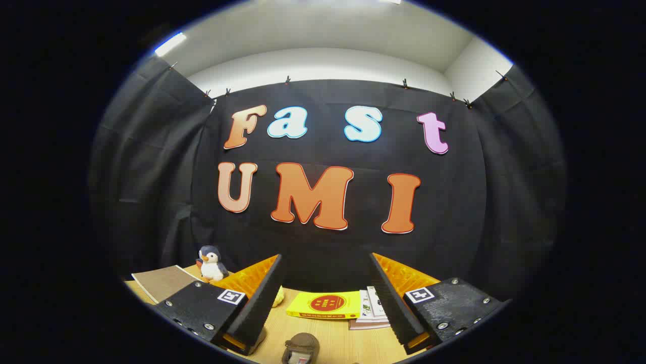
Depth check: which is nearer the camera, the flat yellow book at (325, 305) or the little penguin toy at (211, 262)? The flat yellow book
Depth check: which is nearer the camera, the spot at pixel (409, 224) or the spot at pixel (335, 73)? The spot at pixel (409, 224)
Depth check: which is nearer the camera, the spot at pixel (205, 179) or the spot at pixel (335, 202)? The spot at pixel (335, 202)
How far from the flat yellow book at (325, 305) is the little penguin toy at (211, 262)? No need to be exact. 0.52 meters
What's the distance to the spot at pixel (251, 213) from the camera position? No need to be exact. 0.81 meters
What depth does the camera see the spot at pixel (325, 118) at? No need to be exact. 0.80 meters
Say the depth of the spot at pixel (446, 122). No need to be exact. 0.69 meters
